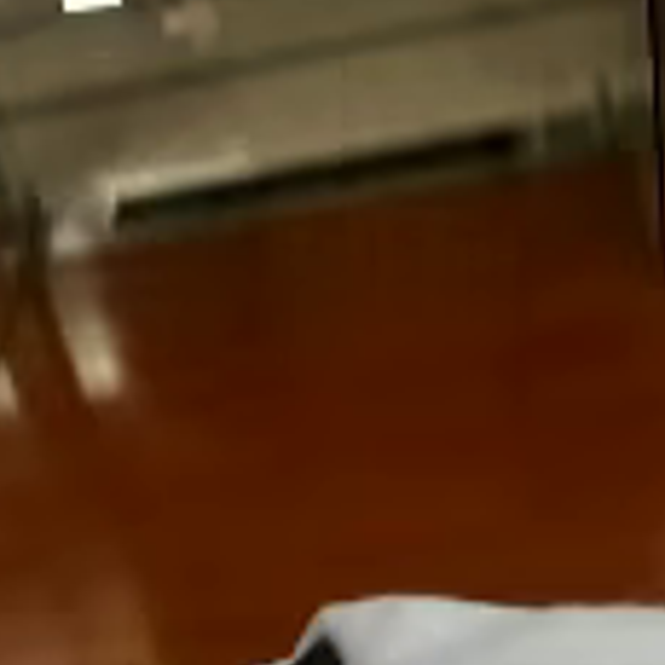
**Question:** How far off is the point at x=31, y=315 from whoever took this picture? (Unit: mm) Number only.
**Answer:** 1256

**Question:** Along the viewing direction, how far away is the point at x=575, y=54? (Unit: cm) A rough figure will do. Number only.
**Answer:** 133

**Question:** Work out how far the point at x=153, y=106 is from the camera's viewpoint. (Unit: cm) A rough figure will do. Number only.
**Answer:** 137

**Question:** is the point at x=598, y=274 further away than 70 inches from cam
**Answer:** no

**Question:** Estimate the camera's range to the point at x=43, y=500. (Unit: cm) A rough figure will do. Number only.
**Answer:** 102

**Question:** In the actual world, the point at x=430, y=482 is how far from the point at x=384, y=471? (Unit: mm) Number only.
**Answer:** 38

